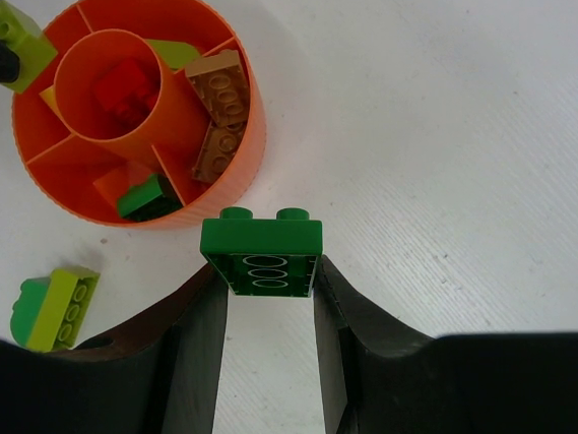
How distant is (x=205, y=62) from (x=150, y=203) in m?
0.091

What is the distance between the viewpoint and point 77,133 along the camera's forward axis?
209 millimetres

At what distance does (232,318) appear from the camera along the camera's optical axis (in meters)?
0.314

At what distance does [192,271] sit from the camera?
1.049 ft

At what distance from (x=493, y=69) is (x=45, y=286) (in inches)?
15.03

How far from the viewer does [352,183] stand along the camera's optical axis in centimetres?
31.5

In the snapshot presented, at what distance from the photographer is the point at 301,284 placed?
0.148 metres

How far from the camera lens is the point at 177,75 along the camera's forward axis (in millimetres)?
225

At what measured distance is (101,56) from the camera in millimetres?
227

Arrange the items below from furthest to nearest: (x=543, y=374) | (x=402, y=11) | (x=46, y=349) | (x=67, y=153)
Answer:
(x=402, y=11), (x=46, y=349), (x=67, y=153), (x=543, y=374)

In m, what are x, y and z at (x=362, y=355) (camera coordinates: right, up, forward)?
(0.011, -0.021, 0.062)

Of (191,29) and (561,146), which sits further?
(561,146)

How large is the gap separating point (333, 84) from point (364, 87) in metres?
0.024

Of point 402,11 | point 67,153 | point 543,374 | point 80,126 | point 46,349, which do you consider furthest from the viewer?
point 402,11

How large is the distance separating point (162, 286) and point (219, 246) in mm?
235

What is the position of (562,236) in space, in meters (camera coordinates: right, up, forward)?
(0.205, -0.014, 0.299)

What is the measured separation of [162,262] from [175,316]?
24.6 cm

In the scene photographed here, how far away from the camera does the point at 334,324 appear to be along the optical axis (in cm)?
8.6

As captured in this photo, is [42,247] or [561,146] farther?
[42,247]

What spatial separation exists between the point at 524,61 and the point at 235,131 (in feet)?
0.768

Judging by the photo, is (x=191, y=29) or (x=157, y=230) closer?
(x=191, y=29)

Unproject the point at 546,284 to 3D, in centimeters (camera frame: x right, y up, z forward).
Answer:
(19.1, -5.0, 29.8)

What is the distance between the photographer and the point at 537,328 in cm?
29.5
